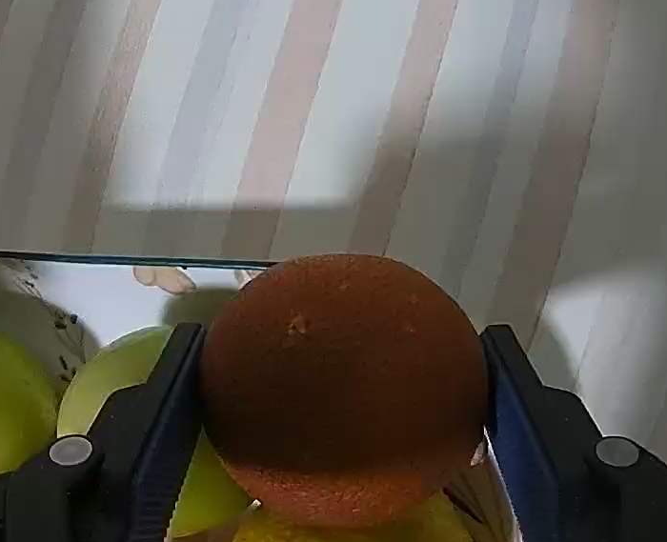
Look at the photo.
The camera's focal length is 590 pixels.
How far back from the lens is the point at x=96, y=272? Answer in inches. No need to be exact. Just the number. 6
Could you estimate how far the point at x=173, y=230 is from the camera? Answer in inches. No need to be exact. Just the number. 7
What depth does the camera see the point at x=450, y=17 at? Answer in inches. No need to be exact. Just the number. 6
What's the 3D distance the point at x=604, y=65 to the point at x=173, y=230? Answer in inches. No need to be exact. Just the number. 5
Ranking the point at x=348, y=390 and the point at x=527, y=285 by distance from the camera, which comes out farther? point at x=527, y=285
From this vantage point, how far off is the point at x=604, y=65? Answer in inches. No need to be exact. Just the number. 6
How far away from the viewer does the point at x=644, y=408 sit? Answer in inches. No need to be exact. Just the number. 6
